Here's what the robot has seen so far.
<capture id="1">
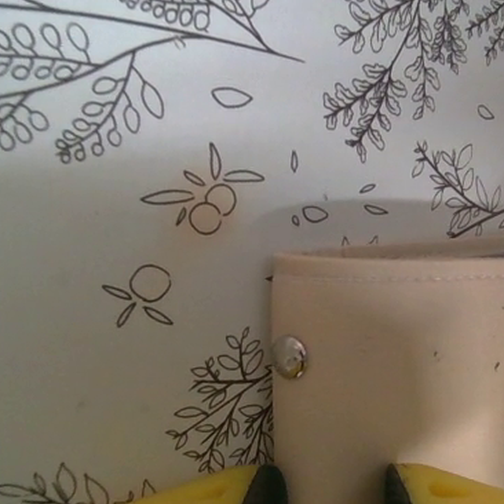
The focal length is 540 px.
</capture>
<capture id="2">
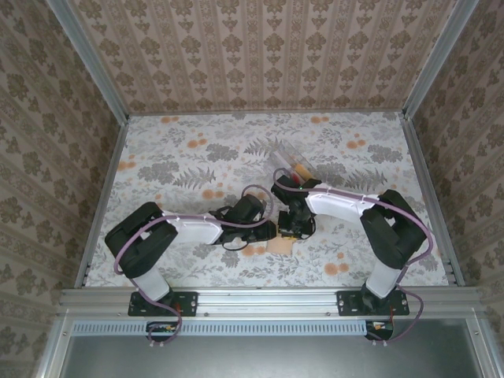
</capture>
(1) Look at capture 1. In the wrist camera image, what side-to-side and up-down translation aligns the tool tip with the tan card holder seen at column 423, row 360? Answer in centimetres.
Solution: right by 1.6 cm, up by 2.2 cm
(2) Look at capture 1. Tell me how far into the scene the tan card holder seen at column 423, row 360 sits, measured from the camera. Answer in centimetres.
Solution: 9.0 cm
